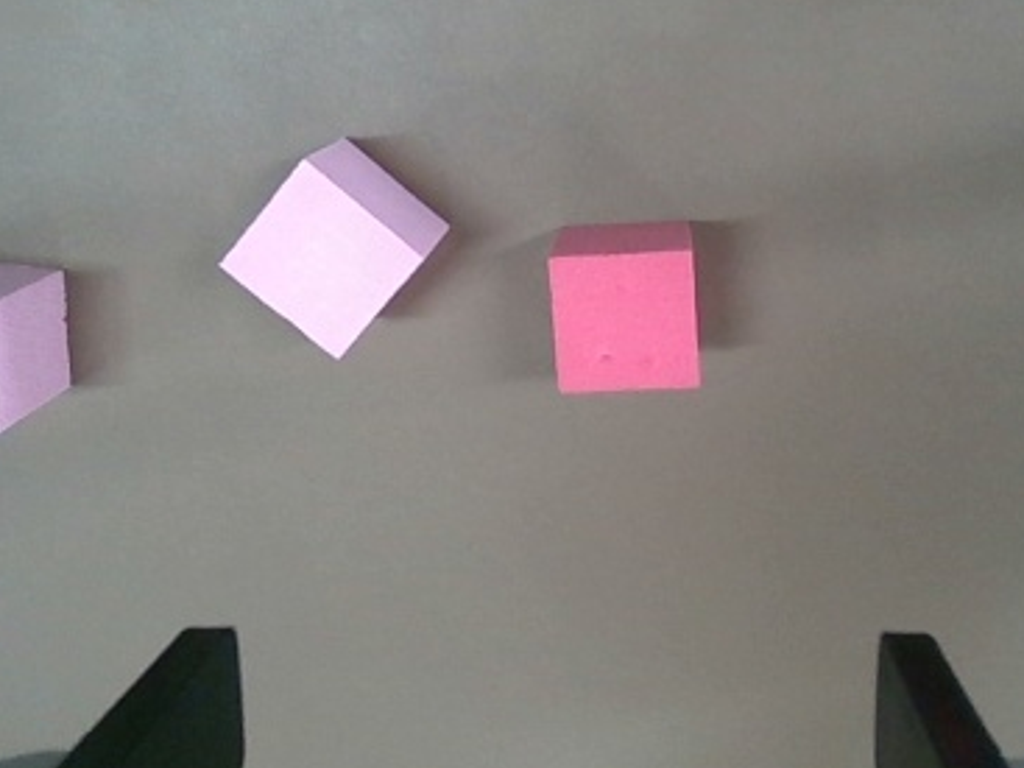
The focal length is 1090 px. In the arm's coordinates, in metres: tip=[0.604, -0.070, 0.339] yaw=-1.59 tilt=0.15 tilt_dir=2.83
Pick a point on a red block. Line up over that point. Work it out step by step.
Red block: at (626, 311)
Spot straight below the gripper: (630, 275)
Gap right in the picture ≈ -0.002 m
Gap up in the picture ≈ -0.015 m
Picture right, in the arm's axes = (cos(yaw), sin(yaw)) = (cos(-1.59), sin(-1.59)) = (-0.019, -1.000)
Picture up, in the arm's axes = (-sin(yaw), cos(yaw)) = (1.000, -0.019)
Move = gap right · picture right + gap up · picture up = -0.002 · (-0.019, -1.000) + (-0.015) · (1.000, -0.019) = (-0.015, 0.002) m
Goal = tip + move = (0.604, -0.070) + (-0.015, 0.002) = (0.589, -0.068) m
Length of the move = √((-0.015)² + 0.002²) = 0.015 m
Lined up before the move (within 0.02 m)? 0.015 < 0.02, so yes
